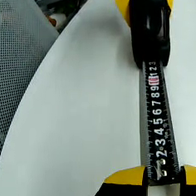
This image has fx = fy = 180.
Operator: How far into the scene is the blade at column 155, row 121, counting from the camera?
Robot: About 13.9 centimetres.
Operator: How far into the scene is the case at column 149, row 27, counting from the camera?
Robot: About 16.7 centimetres.
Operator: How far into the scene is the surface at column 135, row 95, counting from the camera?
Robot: About 18.3 centimetres.
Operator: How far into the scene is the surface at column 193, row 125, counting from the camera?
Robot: About 14.0 centimetres.
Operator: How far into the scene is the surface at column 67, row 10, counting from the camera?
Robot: About 109.3 centimetres.
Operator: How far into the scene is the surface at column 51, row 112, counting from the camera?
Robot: About 20.0 centimetres.
